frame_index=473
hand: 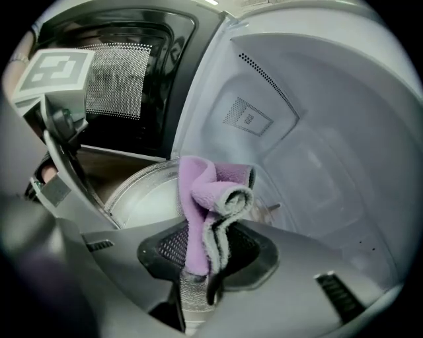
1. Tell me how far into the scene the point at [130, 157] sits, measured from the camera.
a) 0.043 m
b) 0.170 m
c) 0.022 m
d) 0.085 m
b) 0.170 m
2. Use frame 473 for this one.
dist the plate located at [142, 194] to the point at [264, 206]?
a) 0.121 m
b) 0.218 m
b) 0.218 m
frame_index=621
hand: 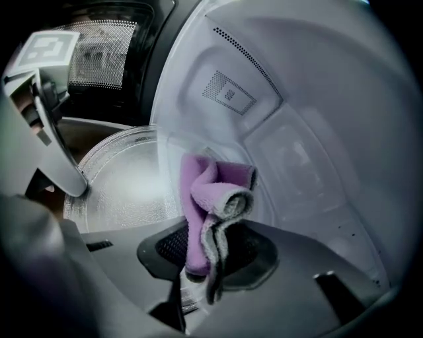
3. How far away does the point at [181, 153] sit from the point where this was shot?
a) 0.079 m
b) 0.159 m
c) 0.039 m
b) 0.159 m
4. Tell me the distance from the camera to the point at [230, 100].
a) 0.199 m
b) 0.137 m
a) 0.199 m
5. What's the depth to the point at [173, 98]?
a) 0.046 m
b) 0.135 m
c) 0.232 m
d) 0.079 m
b) 0.135 m
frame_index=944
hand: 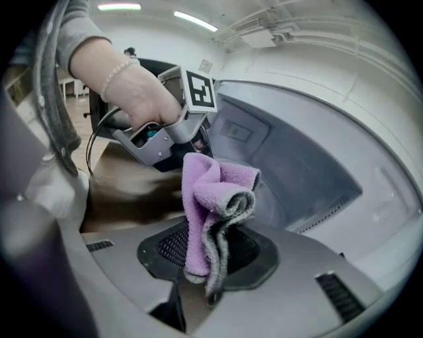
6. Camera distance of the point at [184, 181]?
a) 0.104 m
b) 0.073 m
a) 0.104 m
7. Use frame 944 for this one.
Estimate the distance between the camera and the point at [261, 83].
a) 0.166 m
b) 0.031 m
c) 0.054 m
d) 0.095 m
d) 0.095 m
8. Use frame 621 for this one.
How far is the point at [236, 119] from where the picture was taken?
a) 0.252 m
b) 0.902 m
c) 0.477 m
a) 0.252 m
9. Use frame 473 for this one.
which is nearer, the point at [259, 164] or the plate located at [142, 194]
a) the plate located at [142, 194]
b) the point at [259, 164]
a) the plate located at [142, 194]
